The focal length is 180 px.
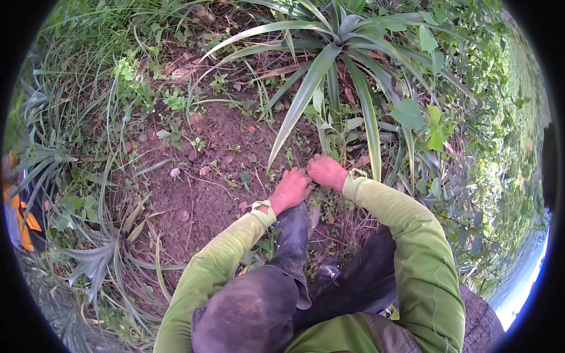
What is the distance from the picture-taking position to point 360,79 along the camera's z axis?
480mm

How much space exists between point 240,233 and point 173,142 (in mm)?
332

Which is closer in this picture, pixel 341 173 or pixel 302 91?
pixel 302 91

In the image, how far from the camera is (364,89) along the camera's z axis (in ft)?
1.548

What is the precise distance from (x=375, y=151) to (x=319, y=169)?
17.7 centimetres

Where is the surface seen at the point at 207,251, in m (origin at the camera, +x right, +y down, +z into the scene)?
(-0.162, 0.164, 0.347)

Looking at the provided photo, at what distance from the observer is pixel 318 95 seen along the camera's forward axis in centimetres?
46.9

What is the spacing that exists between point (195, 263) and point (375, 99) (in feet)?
2.614

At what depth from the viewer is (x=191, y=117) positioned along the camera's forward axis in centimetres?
49.7

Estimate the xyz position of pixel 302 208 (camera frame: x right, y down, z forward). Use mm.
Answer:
(59, 96, 532)

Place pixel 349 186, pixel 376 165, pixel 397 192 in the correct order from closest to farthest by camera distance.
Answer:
pixel 397 192 < pixel 349 186 < pixel 376 165

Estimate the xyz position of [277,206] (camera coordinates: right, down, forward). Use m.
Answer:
(-0.014, 0.078, 0.460)

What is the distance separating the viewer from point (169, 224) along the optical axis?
0.514 m

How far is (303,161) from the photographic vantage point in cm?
62.6

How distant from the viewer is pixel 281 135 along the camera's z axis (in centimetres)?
33.3

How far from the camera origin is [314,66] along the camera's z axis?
35.0 centimetres

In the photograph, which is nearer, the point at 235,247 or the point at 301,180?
the point at 235,247

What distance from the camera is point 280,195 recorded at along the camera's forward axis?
0.478m

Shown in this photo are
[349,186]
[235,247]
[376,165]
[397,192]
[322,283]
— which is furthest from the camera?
[322,283]

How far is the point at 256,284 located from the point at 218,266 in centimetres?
15.1

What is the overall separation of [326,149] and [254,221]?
0.304 meters

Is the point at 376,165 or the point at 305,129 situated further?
the point at 305,129

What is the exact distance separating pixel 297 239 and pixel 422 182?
520 mm
